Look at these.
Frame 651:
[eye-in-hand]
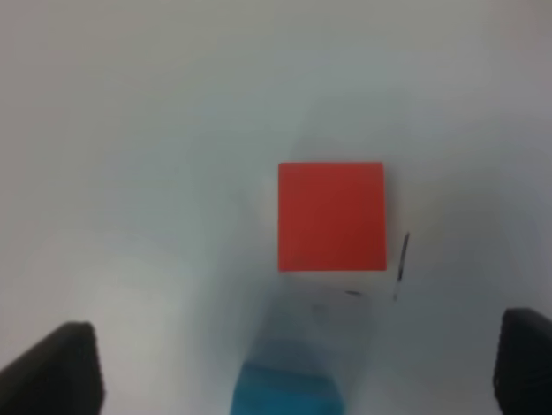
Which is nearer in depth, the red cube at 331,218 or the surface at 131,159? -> the red cube at 331,218
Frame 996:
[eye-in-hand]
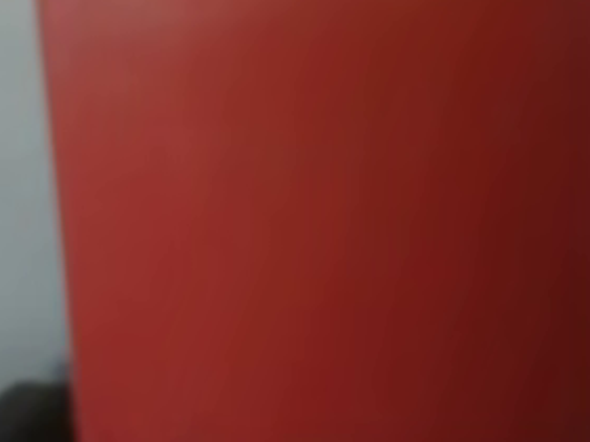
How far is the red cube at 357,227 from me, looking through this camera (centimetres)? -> 9.0 cm
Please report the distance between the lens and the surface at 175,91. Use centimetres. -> 8.8 cm
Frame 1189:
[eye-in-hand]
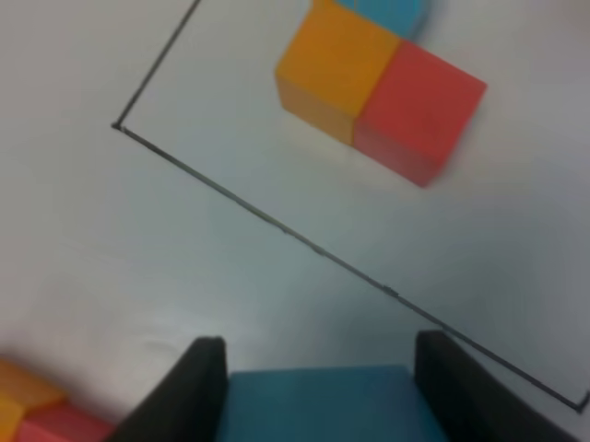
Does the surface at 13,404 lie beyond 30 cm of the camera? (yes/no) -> no
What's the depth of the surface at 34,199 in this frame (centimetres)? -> 26.8 cm
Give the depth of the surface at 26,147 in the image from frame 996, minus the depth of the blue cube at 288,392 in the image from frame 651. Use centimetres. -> -6.7 cm
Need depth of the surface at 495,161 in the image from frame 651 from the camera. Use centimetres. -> 23.7 cm
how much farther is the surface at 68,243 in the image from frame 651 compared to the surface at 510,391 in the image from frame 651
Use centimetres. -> 11.7 cm
